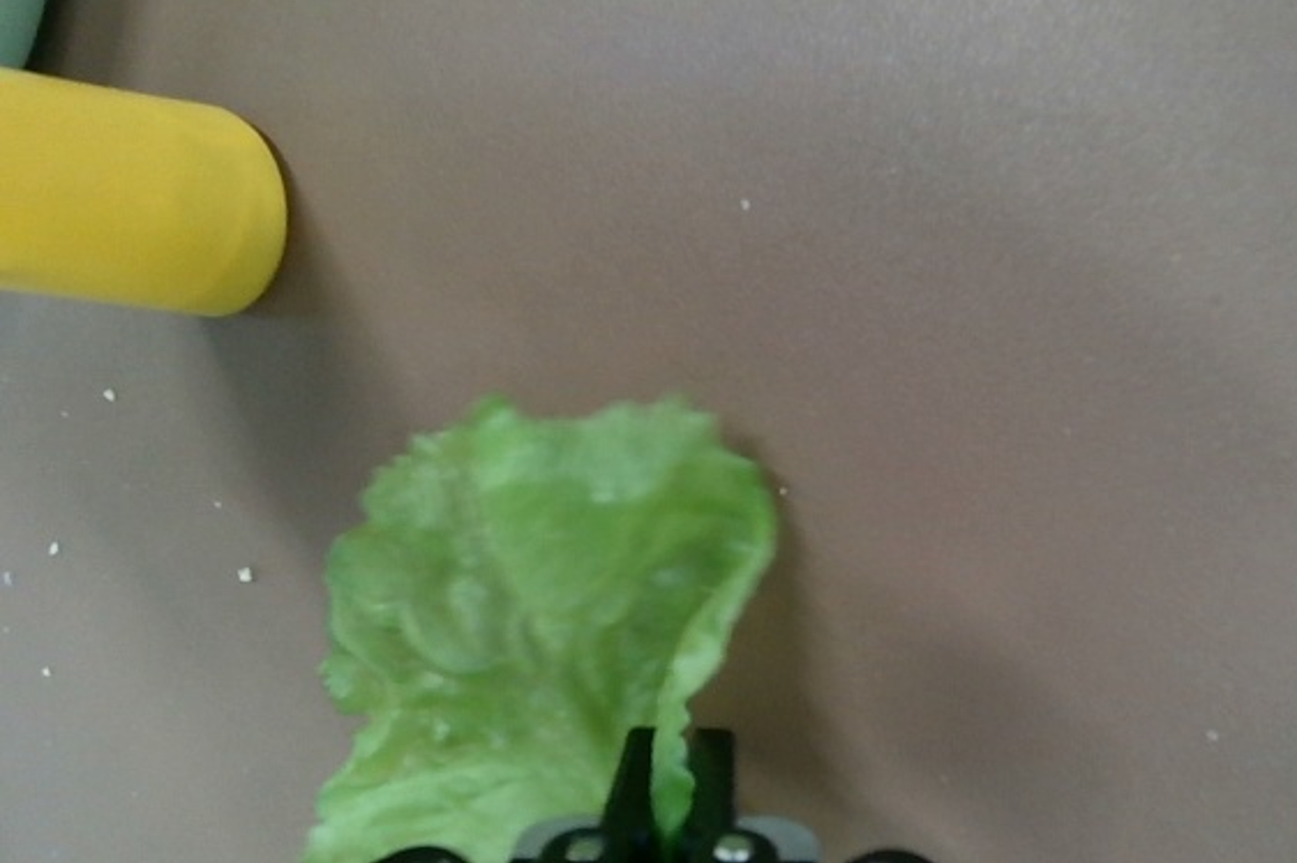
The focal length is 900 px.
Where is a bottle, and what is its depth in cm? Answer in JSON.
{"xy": [146, 201], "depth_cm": 17.4}
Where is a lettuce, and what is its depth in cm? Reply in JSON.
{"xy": [541, 584], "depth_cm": 15.9}
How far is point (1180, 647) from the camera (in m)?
0.127
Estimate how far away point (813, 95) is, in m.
0.142
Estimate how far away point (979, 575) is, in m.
0.139
